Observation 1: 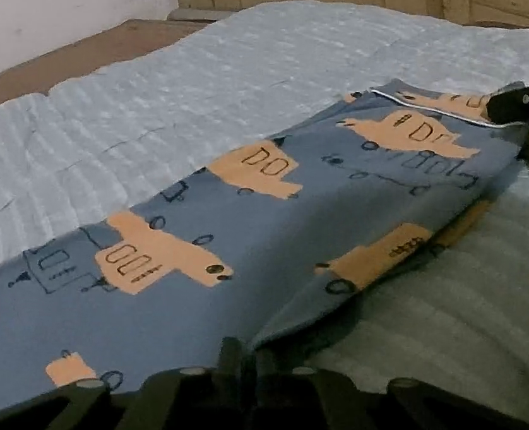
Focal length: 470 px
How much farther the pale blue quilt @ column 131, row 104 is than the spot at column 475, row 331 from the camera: 12 inches.
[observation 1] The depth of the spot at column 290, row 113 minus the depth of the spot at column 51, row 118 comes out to -3 inches.
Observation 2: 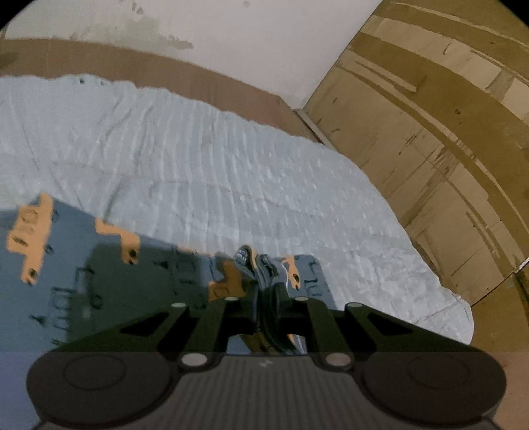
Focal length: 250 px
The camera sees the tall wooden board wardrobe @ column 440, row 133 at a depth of 26 inches.
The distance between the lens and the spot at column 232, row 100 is 33 inches.
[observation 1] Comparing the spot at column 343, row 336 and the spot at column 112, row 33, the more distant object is the spot at column 112, row 33.
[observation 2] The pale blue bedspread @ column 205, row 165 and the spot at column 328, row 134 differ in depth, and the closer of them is the pale blue bedspread @ column 205, row 165.
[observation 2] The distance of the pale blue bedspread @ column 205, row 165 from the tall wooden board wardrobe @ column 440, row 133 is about 31 inches.
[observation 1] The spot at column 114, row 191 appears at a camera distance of 13 inches.
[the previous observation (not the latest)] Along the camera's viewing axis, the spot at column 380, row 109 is 13 inches out.
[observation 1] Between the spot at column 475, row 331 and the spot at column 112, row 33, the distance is 53 inches.
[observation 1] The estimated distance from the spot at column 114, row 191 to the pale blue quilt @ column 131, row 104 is 7 inches.
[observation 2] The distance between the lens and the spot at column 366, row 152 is 37 inches.
